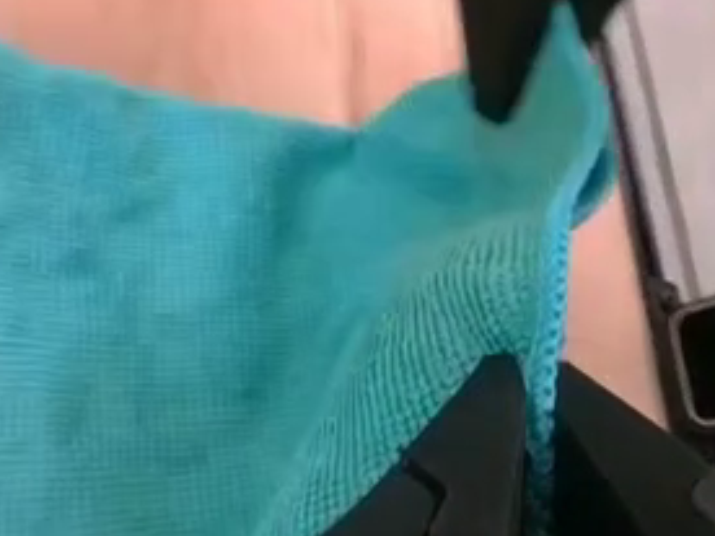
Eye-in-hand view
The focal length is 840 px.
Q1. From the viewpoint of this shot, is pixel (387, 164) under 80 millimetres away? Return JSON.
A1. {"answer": false}

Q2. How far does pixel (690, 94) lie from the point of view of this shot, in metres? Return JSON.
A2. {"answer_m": 2.385}

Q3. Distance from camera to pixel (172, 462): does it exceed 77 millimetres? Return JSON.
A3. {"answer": true}

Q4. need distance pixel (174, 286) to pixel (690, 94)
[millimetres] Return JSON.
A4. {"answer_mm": 2484}

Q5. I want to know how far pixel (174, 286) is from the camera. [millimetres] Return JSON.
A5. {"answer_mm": 183}

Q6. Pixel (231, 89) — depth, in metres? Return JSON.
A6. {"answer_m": 0.214}

